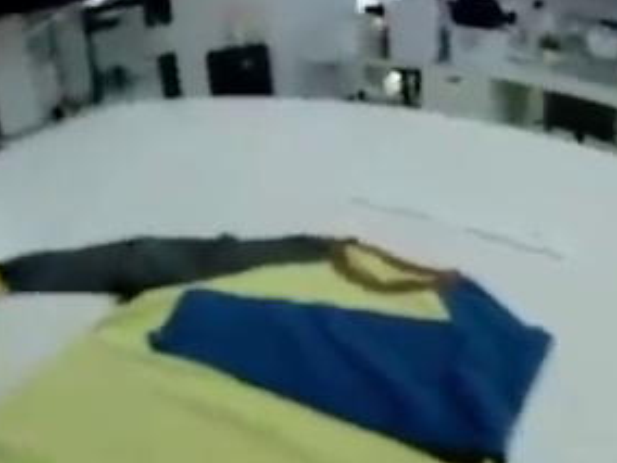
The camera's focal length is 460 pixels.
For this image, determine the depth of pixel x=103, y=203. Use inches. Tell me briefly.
That's 27.4in.
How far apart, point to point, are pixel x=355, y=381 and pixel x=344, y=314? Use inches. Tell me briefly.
roughly 3.2in
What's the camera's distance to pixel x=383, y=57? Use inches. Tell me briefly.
It's roughly 96.7in from the lens.
